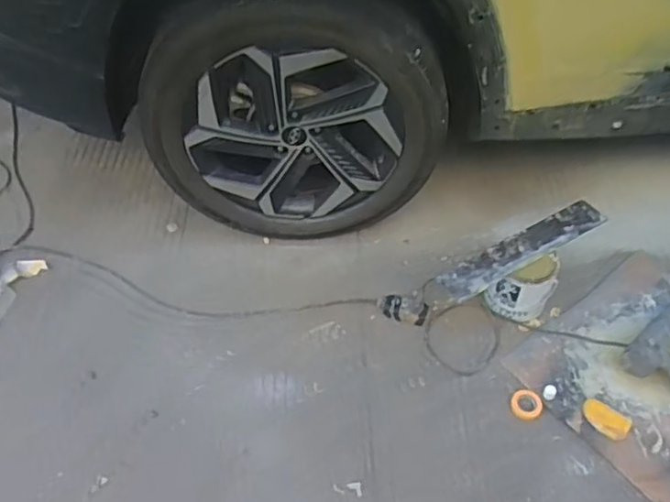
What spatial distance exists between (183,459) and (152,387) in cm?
20.5

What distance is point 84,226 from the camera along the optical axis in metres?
1.78

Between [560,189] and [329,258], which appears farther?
[560,189]

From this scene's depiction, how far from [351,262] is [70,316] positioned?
724mm

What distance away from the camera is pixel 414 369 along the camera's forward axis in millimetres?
1469

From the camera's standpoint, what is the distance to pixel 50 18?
4.045ft

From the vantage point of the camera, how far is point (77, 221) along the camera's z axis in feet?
5.90

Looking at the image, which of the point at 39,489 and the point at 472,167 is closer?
the point at 39,489

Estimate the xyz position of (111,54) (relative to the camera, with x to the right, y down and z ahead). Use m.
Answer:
(-0.464, -0.408, 1.323)

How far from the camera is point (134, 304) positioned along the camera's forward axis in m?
1.62

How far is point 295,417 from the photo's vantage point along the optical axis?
139.5cm

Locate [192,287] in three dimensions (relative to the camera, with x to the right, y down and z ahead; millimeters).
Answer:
(-368, 94, 1651)

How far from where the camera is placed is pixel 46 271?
1677 millimetres

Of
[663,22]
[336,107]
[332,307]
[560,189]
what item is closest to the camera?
[663,22]

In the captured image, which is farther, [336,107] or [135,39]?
[336,107]

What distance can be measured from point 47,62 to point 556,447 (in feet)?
4.57

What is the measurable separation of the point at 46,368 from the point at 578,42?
4.489 ft

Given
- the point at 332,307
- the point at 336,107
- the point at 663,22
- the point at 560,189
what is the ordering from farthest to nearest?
the point at 560,189, the point at 332,307, the point at 336,107, the point at 663,22

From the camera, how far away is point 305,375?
147.9 centimetres

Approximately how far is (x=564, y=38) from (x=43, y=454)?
4.490 feet

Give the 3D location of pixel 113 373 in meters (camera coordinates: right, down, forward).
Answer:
(-0.521, 0.287, 1.497)

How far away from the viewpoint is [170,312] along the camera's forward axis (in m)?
1.61

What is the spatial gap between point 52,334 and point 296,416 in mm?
643
